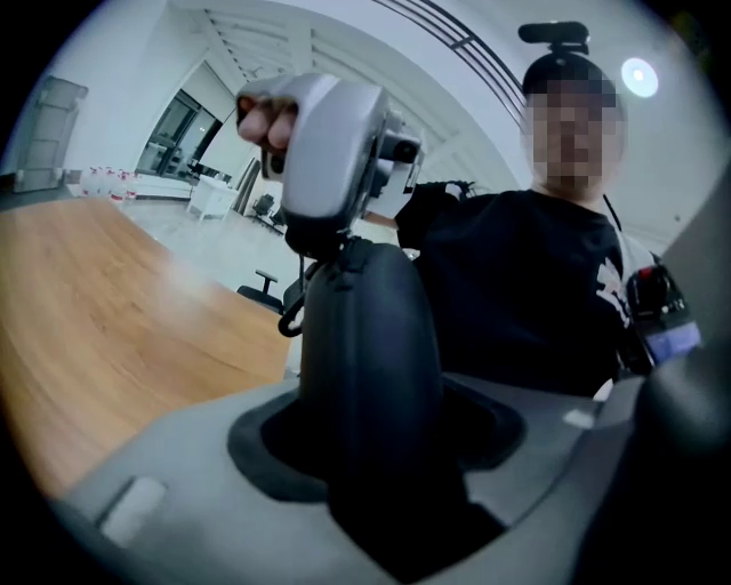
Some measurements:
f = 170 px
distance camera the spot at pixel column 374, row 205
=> 0.16 meters
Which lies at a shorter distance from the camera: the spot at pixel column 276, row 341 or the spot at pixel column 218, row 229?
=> the spot at pixel column 276, row 341
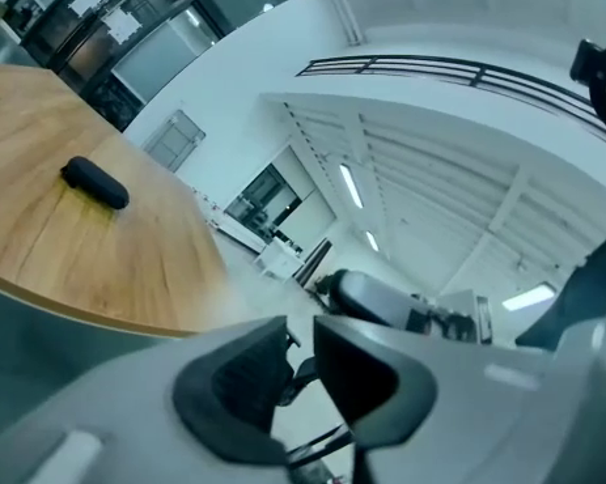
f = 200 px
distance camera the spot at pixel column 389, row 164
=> 2.43 meters
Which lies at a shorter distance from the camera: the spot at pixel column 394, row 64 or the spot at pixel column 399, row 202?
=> the spot at pixel column 394, row 64
